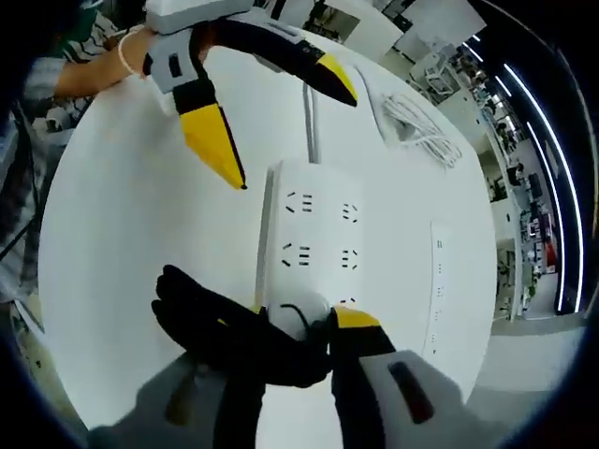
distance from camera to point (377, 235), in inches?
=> 9.3 inches
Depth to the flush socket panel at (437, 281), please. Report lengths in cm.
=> 27.1 centimeters
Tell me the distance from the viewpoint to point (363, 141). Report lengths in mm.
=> 265 millimeters
